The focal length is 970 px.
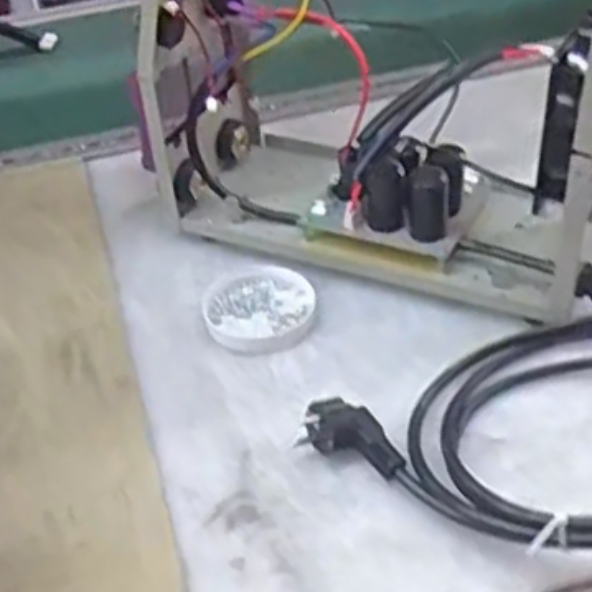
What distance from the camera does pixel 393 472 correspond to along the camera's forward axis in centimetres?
62.8

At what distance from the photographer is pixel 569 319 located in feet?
2.366

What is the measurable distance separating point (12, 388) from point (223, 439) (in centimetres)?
18.4

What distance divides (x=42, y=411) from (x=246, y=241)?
23.6cm

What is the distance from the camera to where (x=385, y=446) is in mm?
636

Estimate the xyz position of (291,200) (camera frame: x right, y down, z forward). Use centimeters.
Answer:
(-0.4, -8.2, 83.7)

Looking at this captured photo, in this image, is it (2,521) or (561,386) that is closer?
(2,521)

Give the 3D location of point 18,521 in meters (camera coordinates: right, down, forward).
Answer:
(-0.179, 0.146, 0.621)

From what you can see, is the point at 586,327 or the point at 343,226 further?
the point at 343,226

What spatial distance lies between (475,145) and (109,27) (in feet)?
1.649

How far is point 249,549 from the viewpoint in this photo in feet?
1.975

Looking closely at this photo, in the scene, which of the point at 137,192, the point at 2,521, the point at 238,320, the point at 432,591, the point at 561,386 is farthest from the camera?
the point at 137,192

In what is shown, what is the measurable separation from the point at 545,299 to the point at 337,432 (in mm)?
198

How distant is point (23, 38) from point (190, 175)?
1.513 ft

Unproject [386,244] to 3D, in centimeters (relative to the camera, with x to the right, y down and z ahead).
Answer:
(7.4, -4.2, 80.1)

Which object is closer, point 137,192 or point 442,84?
point 442,84

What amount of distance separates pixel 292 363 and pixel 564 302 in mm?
205

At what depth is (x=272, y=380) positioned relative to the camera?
713 mm

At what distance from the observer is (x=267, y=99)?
39.79 inches

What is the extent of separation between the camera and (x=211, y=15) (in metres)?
0.834

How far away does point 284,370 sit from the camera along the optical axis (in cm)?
72.1

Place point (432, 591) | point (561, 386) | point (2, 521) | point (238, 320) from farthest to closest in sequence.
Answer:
point (238, 320) > point (561, 386) > point (2, 521) > point (432, 591)

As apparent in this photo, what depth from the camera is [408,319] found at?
767mm
